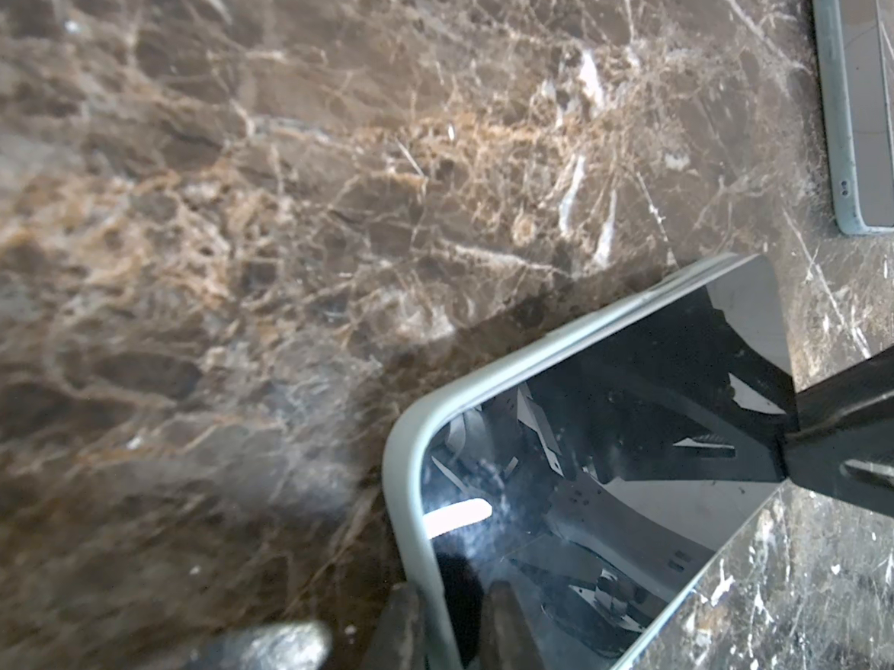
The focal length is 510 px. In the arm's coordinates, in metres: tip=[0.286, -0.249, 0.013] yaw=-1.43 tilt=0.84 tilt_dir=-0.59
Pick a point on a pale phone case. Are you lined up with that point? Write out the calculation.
Pale phone case: at (404, 489)
Spot straight below the gripper: (445, 617)
Gap right in the picture ≈ -0.008 m
Gap up in the picture ≈ 0.021 m
Picture right, in the arm's axes = (cos(yaw), sin(yaw)) = (cos(-1.43), sin(-1.43)) = (0.140, -0.990)
Picture up, in the arm's axes = (-sin(yaw), cos(yaw)) = (0.990, 0.140)
Move = gap right × picture right + gap up × picture up = -0.008 × (0.140, -0.990) + 0.021 × (0.990, 0.140) = (0.020, 0.011) m
Target = tip + move = (0.286, -0.249) + (0.020, 0.011) = (0.306, -0.238) m
Length of the move = √(0.020² + 0.011²) = 0.023 m
Lined up (within 0.02 m)? 0.023 ≥ 0.02, so no
